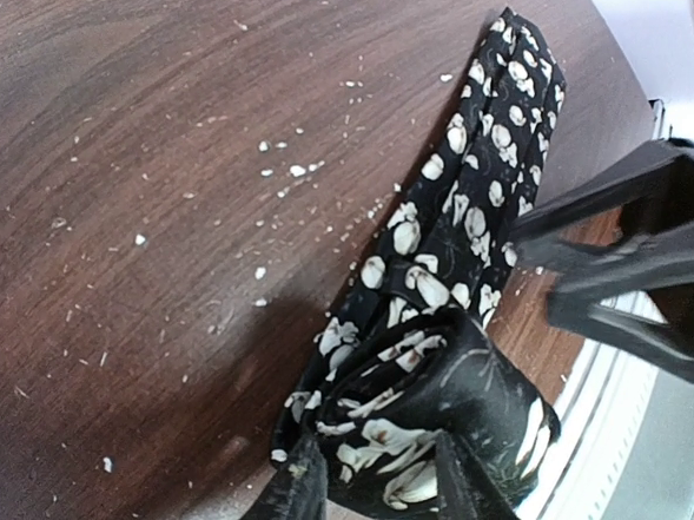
Q1. Going 3 cm along the direction the fingers point: short of the fabric at 407,369 still?
A1. no

Q2. Can you confirm the jaws are lined up with the fabric at 407,369 to within 4 cm?
A2. yes

